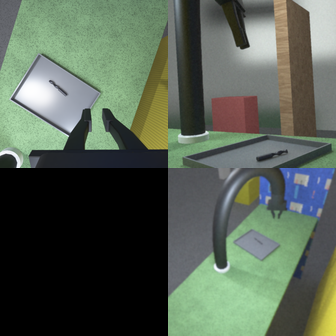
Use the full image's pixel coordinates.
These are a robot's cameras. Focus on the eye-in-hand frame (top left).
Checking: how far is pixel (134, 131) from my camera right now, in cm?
65.9 centimeters.
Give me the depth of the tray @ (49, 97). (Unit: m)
It's about 0.357 meters away.
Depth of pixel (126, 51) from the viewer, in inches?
14.1 inches, roughly.
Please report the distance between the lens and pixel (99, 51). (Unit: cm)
About 35.7 centimeters from the camera.
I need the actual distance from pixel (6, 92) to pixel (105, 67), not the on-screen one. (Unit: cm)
Somewhere around 36.9 centimeters.
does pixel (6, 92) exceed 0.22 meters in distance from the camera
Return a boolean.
True
